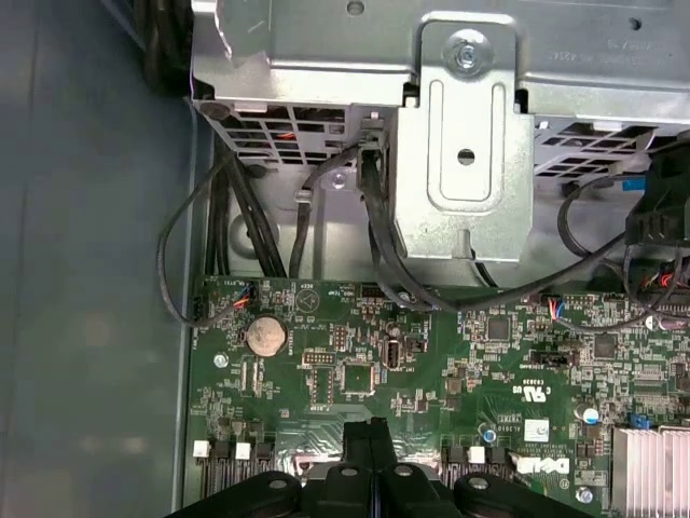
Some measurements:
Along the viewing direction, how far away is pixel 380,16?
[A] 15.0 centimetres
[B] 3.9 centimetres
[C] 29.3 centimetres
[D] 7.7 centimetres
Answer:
[A] 15.0 centimetres
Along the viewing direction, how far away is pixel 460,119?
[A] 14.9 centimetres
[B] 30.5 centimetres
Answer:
[A] 14.9 centimetres
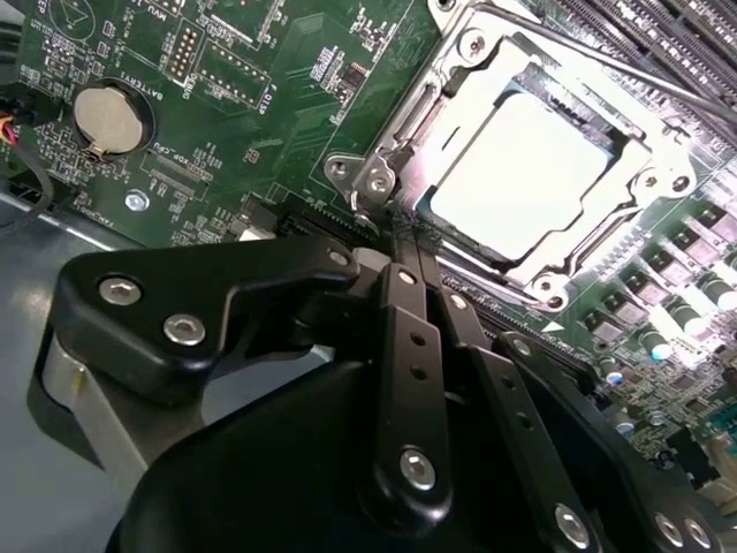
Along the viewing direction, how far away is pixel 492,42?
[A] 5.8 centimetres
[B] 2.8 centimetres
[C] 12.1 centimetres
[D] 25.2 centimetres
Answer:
[C] 12.1 centimetres
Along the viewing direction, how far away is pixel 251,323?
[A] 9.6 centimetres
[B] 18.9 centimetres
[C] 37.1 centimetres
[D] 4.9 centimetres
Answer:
[A] 9.6 centimetres
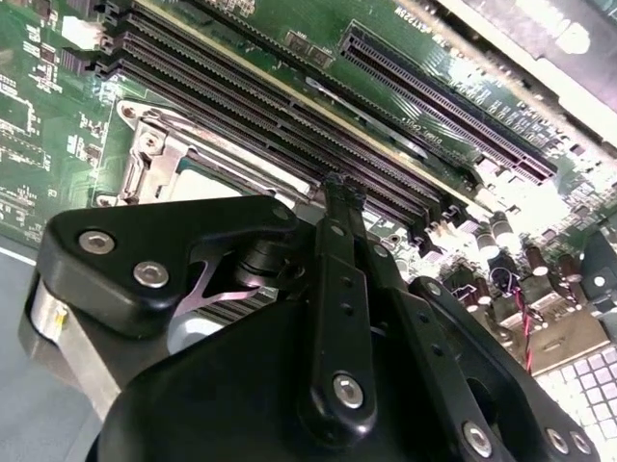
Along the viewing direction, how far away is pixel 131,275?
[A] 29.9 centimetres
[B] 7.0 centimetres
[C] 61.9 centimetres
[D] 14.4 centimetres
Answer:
[B] 7.0 centimetres
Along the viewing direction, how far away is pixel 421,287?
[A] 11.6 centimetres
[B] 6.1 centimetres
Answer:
[A] 11.6 centimetres
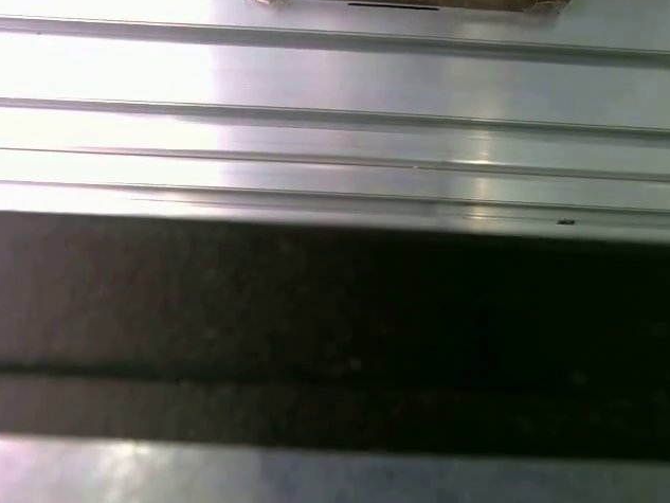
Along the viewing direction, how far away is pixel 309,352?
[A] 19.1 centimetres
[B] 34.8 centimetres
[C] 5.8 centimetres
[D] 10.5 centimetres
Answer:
[A] 19.1 centimetres
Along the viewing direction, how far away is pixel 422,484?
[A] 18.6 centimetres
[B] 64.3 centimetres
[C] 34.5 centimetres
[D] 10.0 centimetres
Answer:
[A] 18.6 centimetres
